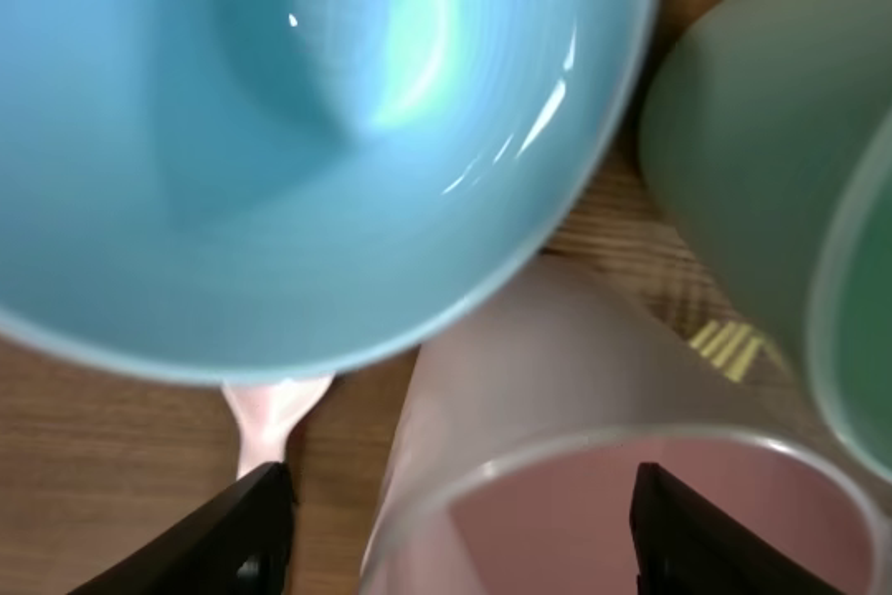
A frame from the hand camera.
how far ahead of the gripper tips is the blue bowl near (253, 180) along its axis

Still 25 millimeters.

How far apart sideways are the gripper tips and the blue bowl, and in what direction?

Roughly 37 millimeters to the left for the blue bowl.

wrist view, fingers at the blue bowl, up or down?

Go up to aim at the blue bowl.

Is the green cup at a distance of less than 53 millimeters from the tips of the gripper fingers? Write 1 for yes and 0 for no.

0

